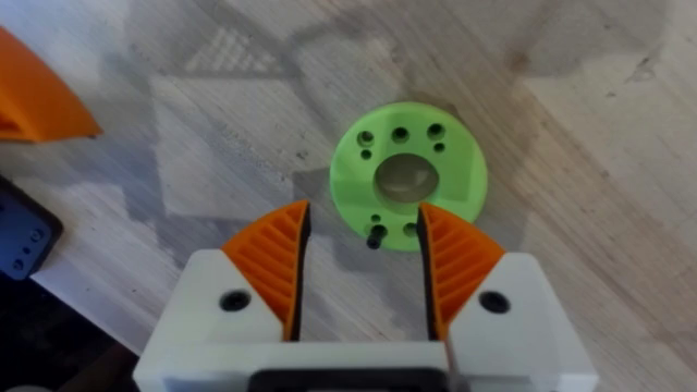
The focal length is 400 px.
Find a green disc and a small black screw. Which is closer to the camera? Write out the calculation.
Green disc: pixel (407, 161), depth ≈ 23.5 cm
Small black screw: pixel (235, 299), depth ≈ 11.9 cm
Comparison: 11.9 < 23.5
Closer to the camera: small black screw
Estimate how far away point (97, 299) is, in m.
0.317
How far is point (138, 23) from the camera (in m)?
0.227
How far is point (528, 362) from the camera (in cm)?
9.5
